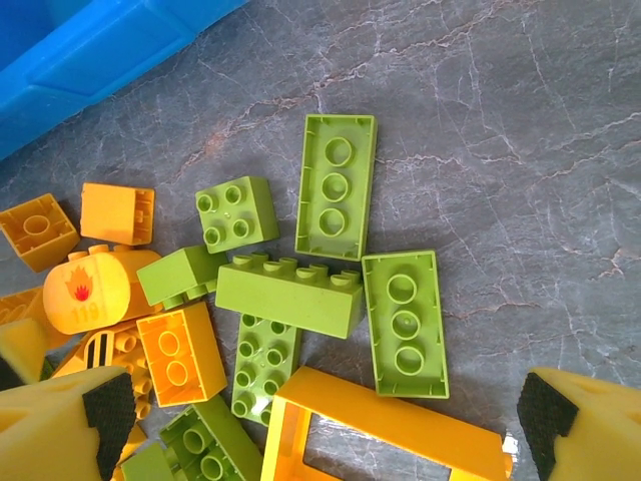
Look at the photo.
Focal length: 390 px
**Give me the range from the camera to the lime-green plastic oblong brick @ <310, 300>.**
I'd estimate 16.5cm.

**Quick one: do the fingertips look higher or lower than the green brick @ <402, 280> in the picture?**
In the picture, the fingertips appear lower than the green brick @ <402, 280>.

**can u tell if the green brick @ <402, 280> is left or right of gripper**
From what I can see, right.

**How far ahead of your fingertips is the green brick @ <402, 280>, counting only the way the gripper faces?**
Approximately 8.0cm.

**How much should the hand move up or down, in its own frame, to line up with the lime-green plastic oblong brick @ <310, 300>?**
It's 2.3cm down.

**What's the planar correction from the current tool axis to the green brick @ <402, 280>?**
You'd move 3.4cm right and 2.1cm down.

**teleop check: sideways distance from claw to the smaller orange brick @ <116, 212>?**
11.6cm left, roughly.

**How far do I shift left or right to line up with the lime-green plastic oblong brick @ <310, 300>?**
I'd say 0.6cm left.

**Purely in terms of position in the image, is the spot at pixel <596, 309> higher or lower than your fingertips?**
In the image, the spot at pixel <596, 309> appears higher than the fingertips.

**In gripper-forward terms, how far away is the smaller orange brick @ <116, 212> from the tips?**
The smaller orange brick @ <116, 212>: 13.1cm.

